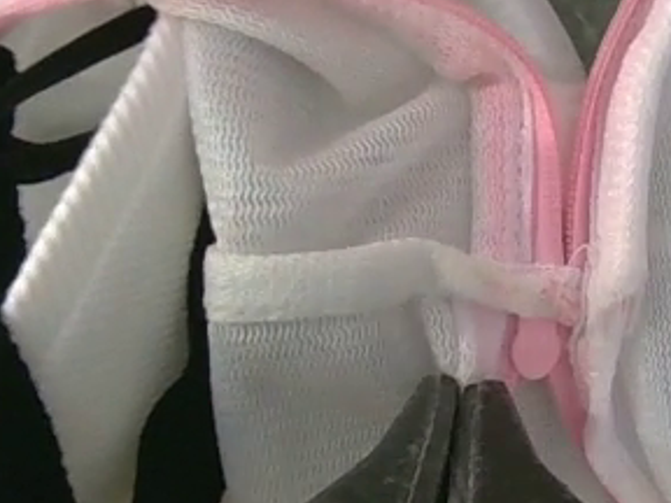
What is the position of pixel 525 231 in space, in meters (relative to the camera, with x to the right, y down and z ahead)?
(0.029, -0.003, 0.152)

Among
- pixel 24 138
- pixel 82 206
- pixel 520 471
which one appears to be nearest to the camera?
pixel 520 471

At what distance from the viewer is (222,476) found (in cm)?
15.4

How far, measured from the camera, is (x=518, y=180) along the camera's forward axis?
0.501 ft

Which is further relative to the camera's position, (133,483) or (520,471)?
(133,483)

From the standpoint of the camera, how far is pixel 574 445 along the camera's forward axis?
0.505ft

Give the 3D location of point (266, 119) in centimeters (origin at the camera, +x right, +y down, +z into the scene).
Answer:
(-0.9, -1.9, 14.9)

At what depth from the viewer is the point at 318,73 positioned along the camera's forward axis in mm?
154

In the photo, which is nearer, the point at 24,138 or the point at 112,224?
the point at 112,224

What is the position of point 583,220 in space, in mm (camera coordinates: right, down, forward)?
(38, -5, 150)

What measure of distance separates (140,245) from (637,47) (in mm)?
76

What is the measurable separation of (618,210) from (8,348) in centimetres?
8.5

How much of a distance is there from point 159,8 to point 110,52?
0.46 inches

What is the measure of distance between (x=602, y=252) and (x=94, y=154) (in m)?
0.072

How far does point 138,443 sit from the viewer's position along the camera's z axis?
157 mm

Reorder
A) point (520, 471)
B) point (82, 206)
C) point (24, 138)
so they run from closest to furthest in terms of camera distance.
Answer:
point (520, 471)
point (82, 206)
point (24, 138)

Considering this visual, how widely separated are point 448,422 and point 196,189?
56 millimetres

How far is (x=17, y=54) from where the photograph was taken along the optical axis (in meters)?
0.167

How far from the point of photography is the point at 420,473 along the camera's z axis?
0.331 feet

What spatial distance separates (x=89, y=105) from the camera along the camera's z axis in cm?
16.7

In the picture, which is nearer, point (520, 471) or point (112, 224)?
point (520, 471)

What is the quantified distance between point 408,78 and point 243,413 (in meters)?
0.056

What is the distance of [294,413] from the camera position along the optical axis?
149 millimetres
